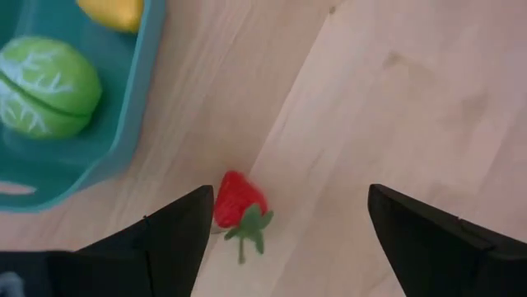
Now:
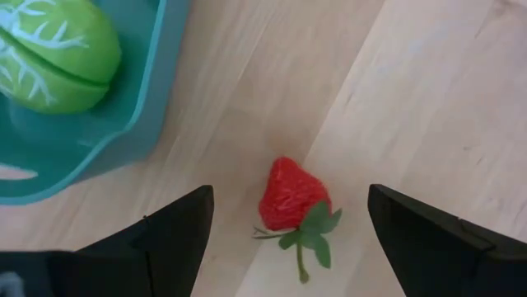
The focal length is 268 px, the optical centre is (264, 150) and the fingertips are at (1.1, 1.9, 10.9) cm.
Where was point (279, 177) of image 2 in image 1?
[227, 186]
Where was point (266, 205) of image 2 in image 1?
[217, 207]
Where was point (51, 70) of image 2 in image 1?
[47, 109]
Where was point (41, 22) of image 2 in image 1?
[40, 74]
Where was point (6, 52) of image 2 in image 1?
[12, 97]
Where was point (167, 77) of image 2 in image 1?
[140, 109]
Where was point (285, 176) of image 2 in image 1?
[231, 186]
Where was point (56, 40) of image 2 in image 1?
[52, 88]
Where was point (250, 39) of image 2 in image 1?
[208, 74]
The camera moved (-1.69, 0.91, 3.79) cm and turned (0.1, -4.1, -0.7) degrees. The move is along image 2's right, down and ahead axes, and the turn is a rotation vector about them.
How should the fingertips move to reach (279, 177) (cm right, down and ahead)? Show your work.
Match in image 1: (227, 186)
Lens distortion: small
Corrected for the turn = (227, 186) rotated by (-0.1, 4.1, 0.7) degrees = (246, 186)
Shift in x = 246 − 279 = -33 px
Pixels from centre = 246 − 264 = -18 px
Depth = (focal length × move right − pixels from centre × move ahead) / shift = (268 × (-1.69) − (-18) × 3.79) / (-33) = (-452.92 − (-68.22)) / (-33) = -384.7 / (-33) = 11.7 cm
Right of the camera = (x − centre x) × depth / focal length = (279 − 264) × 11.7 / 268 = 0.7 cm
Down from the camera = (y − centre y) × depth / focal length = (177 − 150) × 11.7 / 268 = 1.2 cm
Offset = (right, down, depth) − fingertips = (0.7, 1.2, 11.7) − (1.1, 1.9, 10.9) = (-0.4, -0.7, 0.8) cm
Between the fingers? maybe
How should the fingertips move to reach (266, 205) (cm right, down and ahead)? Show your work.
Match in image 1: (217, 207)
Lens distortion: small
Corrected for the turn = (217, 207) rotated by (-0.1, 4.1, 0.7) degrees = (236, 206)
Shift in x = 236 − 266 = -30 px
Pixels from centre = 236 − 264 = -28 px
Depth = (focal length × move right − pixels from centre × move ahead) / shift = (268 × (-1.69) − (-28) × 3.79) / (-30) = (-452.92 − (-106.12)) / (-30) = -346.8 / (-30) = 11.6 cm
Right of the camera = (x − centre x) × depth / focal length = (266 − 264) × 11.6 / 268 = 0.1 cm
Down from the camera = (y − centre y) × depth / focal length = (205 − 150) × 11.6 / 268 = 2.4 cm
Offset = (right, down, depth) − fingertips = (0.1, 2.4, 11.6) − (1.1, 1.9, 10.9) = (-1.0, 0.5, 0.7) cm
Between the fingers? yes
